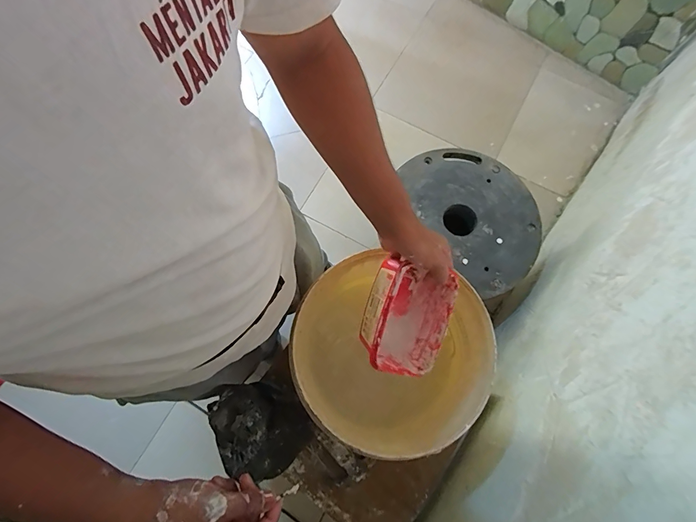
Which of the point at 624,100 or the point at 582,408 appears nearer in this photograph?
the point at 582,408

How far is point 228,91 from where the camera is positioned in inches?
8.66

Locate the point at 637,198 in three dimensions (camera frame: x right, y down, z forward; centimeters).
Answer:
(71.2, -15.5, 92.1)

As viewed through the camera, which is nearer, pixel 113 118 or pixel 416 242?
pixel 113 118

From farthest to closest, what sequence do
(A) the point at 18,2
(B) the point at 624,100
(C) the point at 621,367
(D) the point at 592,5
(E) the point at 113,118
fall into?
(B) the point at 624,100
(D) the point at 592,5
(C) the point at 621,367
(E) the point at 113,118
(A) the point at 18,2

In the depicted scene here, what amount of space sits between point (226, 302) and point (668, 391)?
54.0cm

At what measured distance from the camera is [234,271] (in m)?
0.320

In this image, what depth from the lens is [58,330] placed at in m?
0.231

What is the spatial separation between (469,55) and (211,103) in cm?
198.7

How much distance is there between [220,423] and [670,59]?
6.990 ft

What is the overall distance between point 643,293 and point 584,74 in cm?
155.4

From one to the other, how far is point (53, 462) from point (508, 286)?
3.415ft

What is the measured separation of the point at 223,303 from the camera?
1.068ft

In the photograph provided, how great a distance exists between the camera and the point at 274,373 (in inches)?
35.06

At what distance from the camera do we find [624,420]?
0.498m

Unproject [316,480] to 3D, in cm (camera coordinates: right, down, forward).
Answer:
(-6.8, 47.3, 80.7)

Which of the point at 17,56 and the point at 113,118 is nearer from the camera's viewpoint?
the point at 17,56

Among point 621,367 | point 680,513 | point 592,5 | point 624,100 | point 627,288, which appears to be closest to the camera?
point 680,513

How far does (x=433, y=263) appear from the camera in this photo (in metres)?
0.475

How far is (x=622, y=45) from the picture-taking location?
164.7cm

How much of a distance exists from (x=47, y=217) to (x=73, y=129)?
4.5cm

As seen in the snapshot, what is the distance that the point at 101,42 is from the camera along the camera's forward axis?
15.1cm

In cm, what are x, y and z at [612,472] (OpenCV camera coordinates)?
(32.6, 26.1, 46.0)
